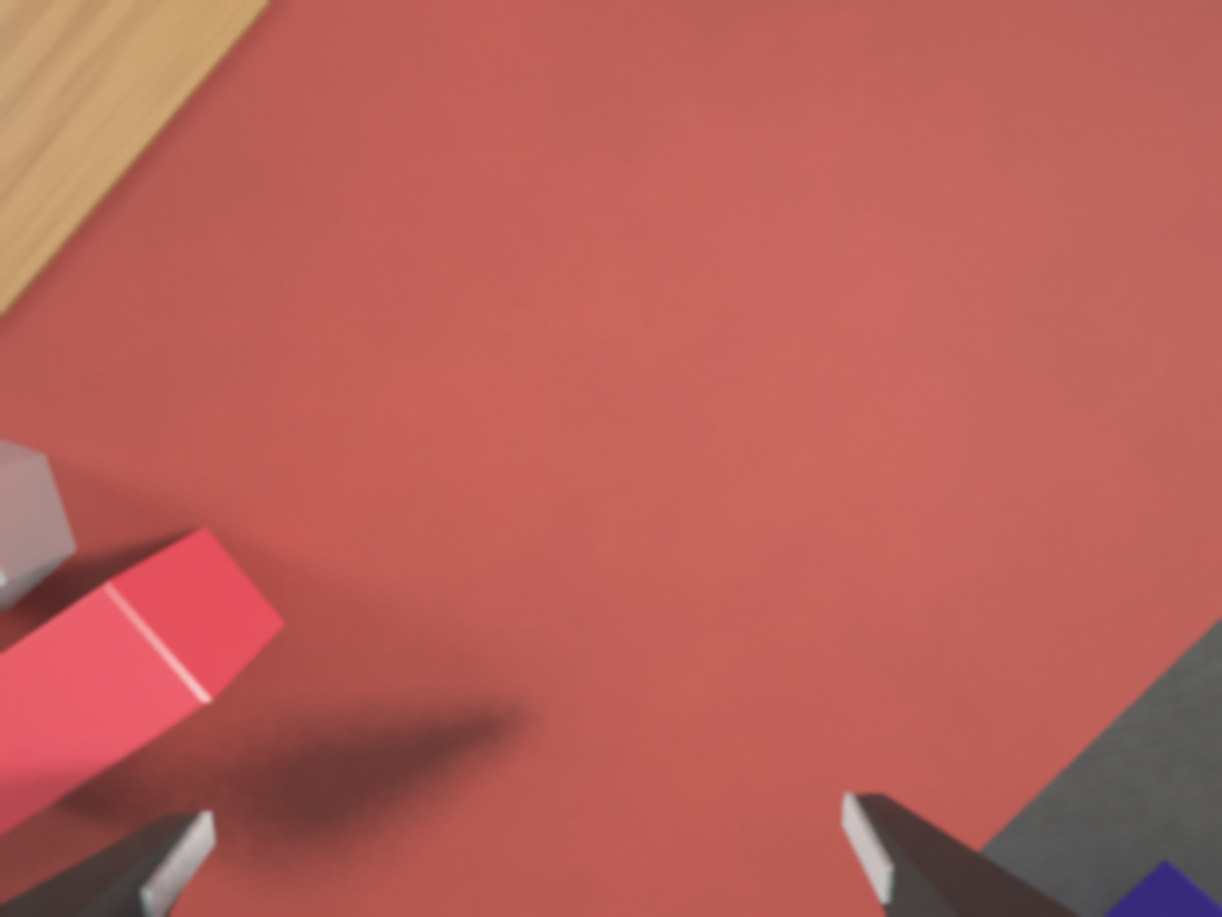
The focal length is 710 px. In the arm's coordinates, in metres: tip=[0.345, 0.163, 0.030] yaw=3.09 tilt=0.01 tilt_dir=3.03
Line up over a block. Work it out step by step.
Block: pixel (122, 669)
Going straight down, the gripper lands at: (548, 644)
Offset right in the picture: about -0.076 m
Offset up in the picture: about 0.014 m (as if seen from straight overhead; perspective puts the point's pixel below the landing spot)
Picture right, in the arm's axes = (cos(yaw), sin(yaw)) = (cos(3.09), sin(3.09)) = (-0.999, 0.052)
Picture up, in the arm's axes = (-sin(yaw), cos(yaw)) = (-0.052, -0.999)
Move = offset right * picture right + offset up * picture up = -0.076 * (-0.999, 0.052) + 0.014 * (-0.052, -0.999) = (0.075, -0.018) m
New position = tip + move = (0.345, 0.163) + (0.075, -0.018) = (0.420, 0.145) m
Length of the move = sqrt(0.075^2 + (-0.018)^2) = 0.077 m
Lined up to begin with (within 0.02 m)? 0.077 >= 0.02, so no
